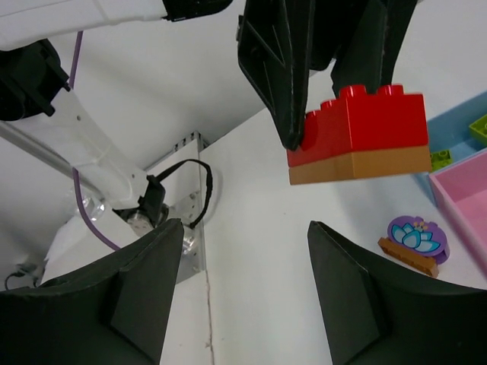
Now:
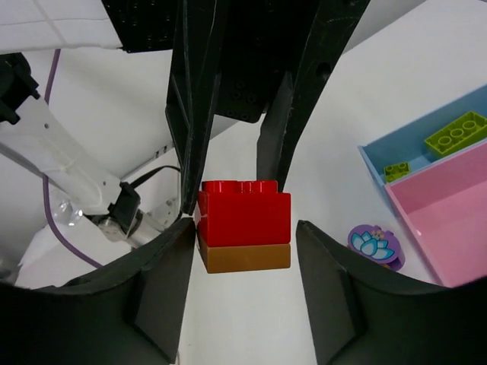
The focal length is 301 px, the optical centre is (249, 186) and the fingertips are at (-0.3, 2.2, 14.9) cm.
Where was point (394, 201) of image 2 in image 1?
[440, 189]
